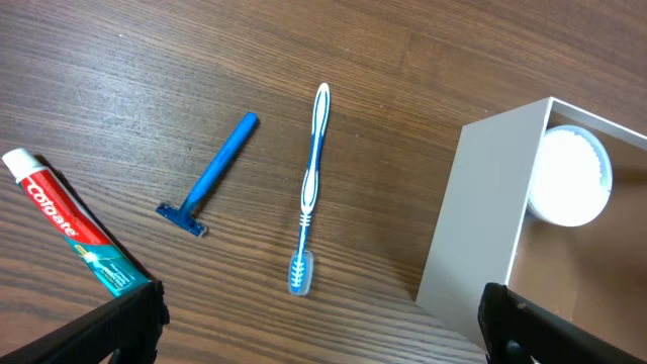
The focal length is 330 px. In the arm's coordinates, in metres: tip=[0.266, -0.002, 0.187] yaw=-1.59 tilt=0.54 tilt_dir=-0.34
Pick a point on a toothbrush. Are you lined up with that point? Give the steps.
Toothbrush: at (301, 262)
Where the gripper would land: (280, 233)
Error right in the picture ≈ 0.016 m
Error up in the picture ≈ -0.023 m
Picture right, in the arm's axes = (cos(yaw), sin(yaw)) = (cos(-1.59), sin(-1.59)) = (-0.019, -1.000)
Picture up, in the arm's axes = (-sin(yaw), cos(yaw)) = (1.000, -0.019)
Move = error right × picture right + error up × picture up = 0.016 × (-0.019, -1.000) + (-0.023) × (1.000, -0.019) = (-0.023, -0.016) m
Goal = tip + move = (0.266, -0.002) + (-0.023, -0.016) = (0.243, -0.018) m
Distance to move = √((-0.023)² + (-0.016)²) = 0.028 m
Lined up (within 0.02 m)? 0.028 ≥ 0.02, so no
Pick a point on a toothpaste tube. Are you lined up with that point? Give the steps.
Toothpaste tube: at (115, 271)
Where the gripper would land: (280, 233)
Error right in the picture ≈ -0.127 m
Error up in the picture ≈ -0.028 m
Picture right, in the arm's axes = (cos(yaw), sin(yaw)) = (cos(-1.59), sin(-1.59)) = (-0.019, -1.000)
Picture up, in the arm's axes = (-sin(yaw), cos(yaw)) = (1.000, -0.019)
Move = error right × picture right + error up × picture up = -0.127 × (-0.019, -1.000) + (-0.028) × (1.000, -0.019) = (-0.026, 0.128) m
Goal = tip + move = (0.266, -0.002) + (-0.026, 0.128) = (0.240, 0.126) m
Distance to move = √((-0.026)² + 0.128²) = 0.131 m
Lined up (within 0.02 m)? 0.131 ≥ 0.02, so no
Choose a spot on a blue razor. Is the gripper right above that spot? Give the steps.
Blue razor: at (176, 215)
Where the gripper would land: (280, 233)
Error right in the picture ≈ -0.084 m
Error up in the picture ≈ 0.015 m
Picture right, in the arm's axes = (cos(yaw), sin(yaw)) = (cos(-1.59), sin(-1.59)) = (-0.019, -1.000)
Picture up, in the arm's axes = (-sin(yaw), cos(yaw)) = (1.000, -0.019)
Move = error right × picture right + error up × picture up = -0.084 × (-0.019, -1.000) + 0.015 × (1.000, -0.019) = (0.017, 0.084) m
Goal = tip + move = (0.266, -0.002) + (0.017, 0.084) = (0.283, 0.082) m
Distance to move = √(0.017² + 0.084²) = 0.086 m
Lined up (within 0.02 m)? 0.086 ≥ 0.02, so no
